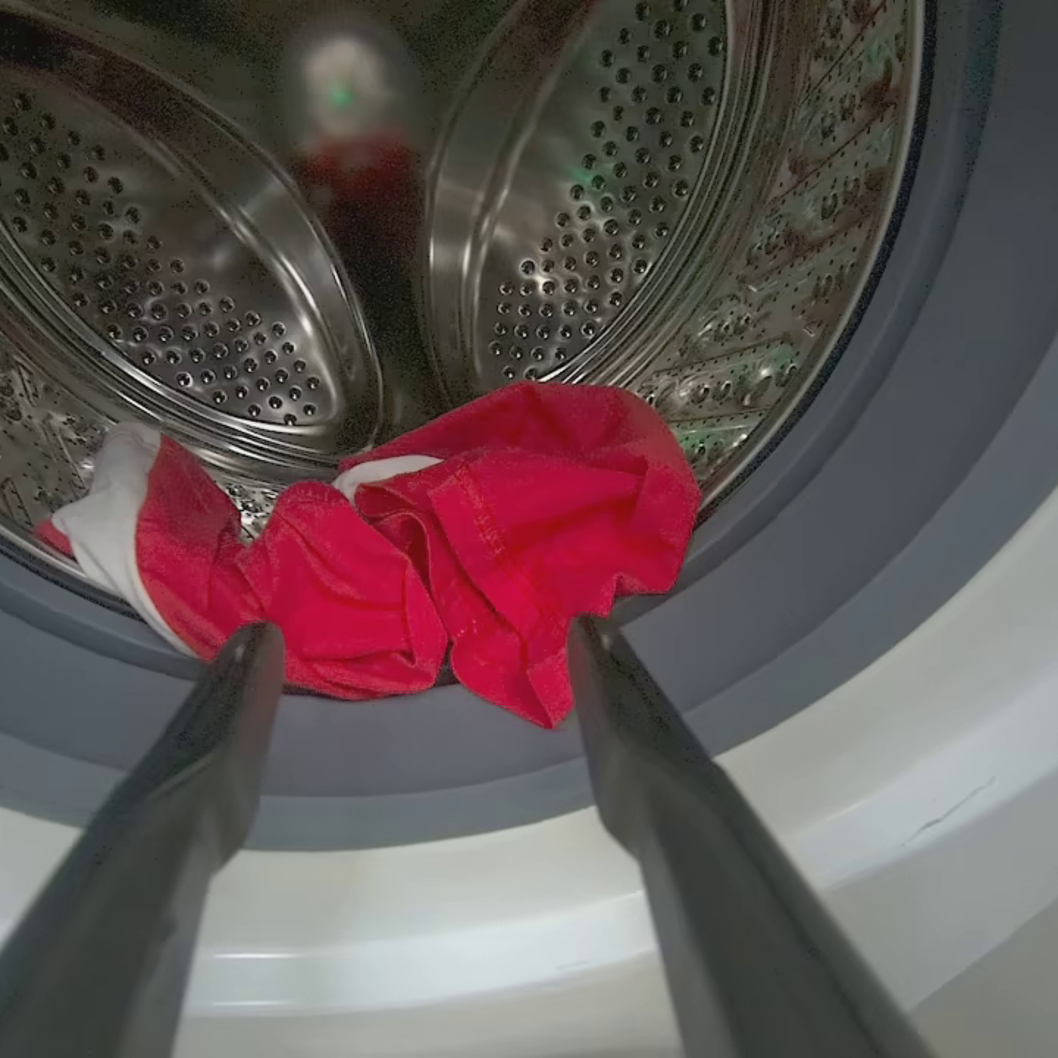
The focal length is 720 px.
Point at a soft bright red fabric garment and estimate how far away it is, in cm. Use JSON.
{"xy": [490, 545], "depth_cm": 26.1}
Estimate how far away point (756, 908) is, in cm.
6.1
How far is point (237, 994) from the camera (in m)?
0.267
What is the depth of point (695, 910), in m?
0.065
